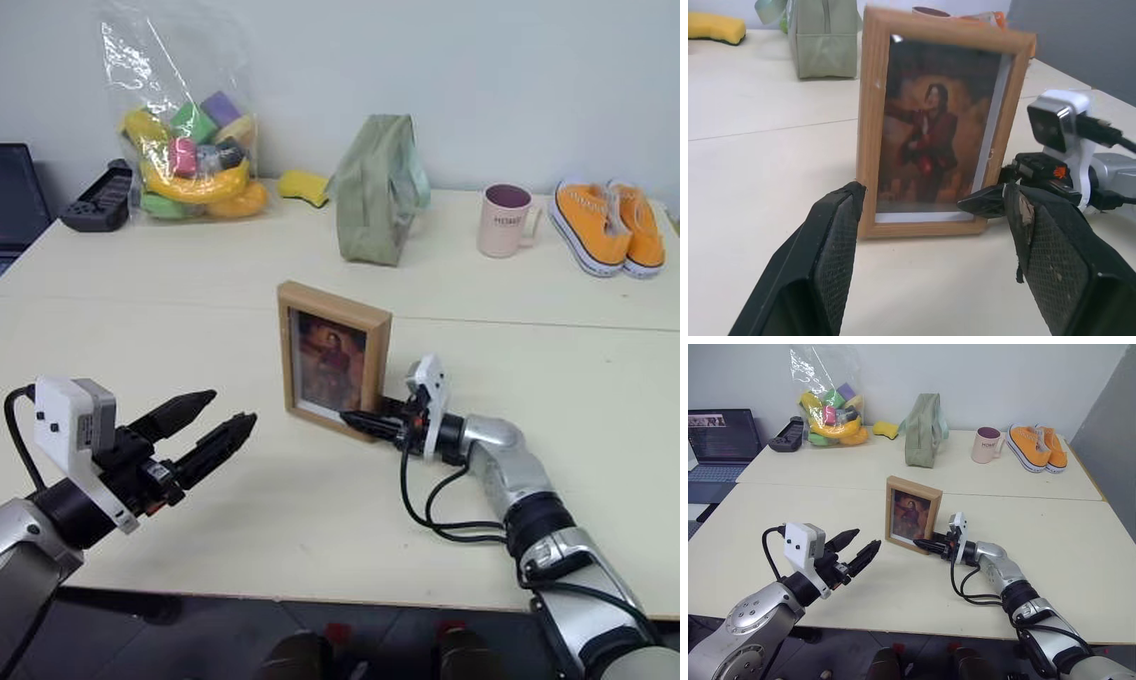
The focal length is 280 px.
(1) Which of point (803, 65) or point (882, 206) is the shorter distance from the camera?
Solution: point (882, 206)
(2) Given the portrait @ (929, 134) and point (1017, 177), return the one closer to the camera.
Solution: portrait @ (929, 134)
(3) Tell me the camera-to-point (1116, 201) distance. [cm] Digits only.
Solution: 26.1
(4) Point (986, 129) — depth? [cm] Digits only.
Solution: 23.9
